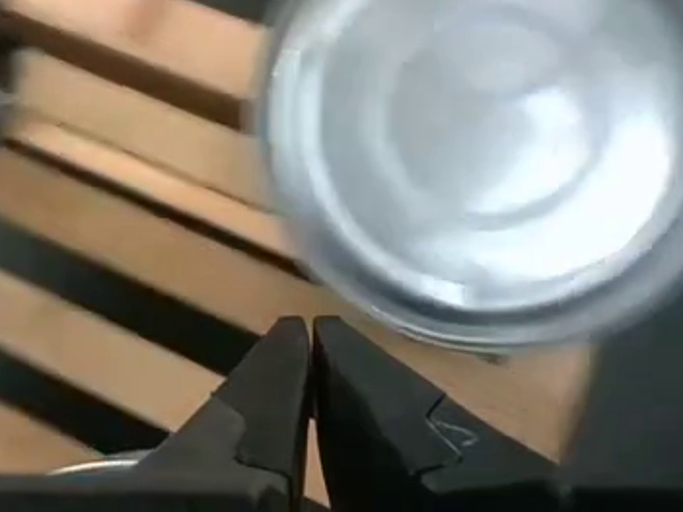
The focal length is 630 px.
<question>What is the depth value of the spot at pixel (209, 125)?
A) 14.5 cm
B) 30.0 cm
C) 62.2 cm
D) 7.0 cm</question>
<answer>A)</answer>
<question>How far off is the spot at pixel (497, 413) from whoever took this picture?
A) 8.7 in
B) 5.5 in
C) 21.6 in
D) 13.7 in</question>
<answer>B)</answer>
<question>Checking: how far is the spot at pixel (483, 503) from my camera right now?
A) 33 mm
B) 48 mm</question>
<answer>B)</answer>
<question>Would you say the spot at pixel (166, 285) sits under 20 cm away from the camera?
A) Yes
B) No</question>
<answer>A)</answer>
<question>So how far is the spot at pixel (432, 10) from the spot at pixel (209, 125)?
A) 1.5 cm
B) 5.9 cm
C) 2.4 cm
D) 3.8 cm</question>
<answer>B)</answer>
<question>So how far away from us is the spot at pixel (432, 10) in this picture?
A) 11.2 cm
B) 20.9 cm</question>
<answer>A)</answer>
